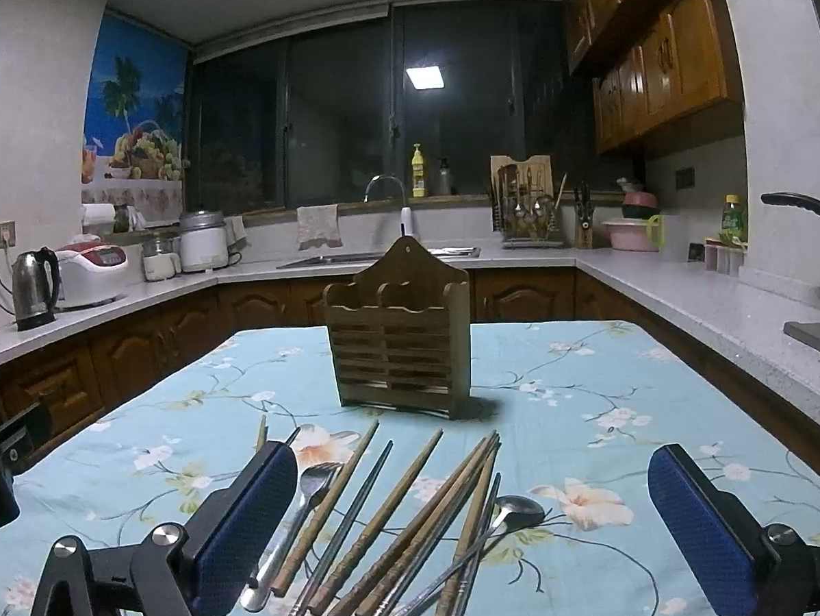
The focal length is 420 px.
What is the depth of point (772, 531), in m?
0.06
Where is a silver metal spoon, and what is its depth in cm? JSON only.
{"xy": [516, 512], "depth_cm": 27.9}
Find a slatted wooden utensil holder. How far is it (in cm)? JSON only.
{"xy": [398, 324], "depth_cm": 42.3}
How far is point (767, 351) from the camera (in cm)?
40.9
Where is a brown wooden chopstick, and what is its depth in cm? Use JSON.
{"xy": [349, 562], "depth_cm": 22.7}
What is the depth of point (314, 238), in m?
2.00
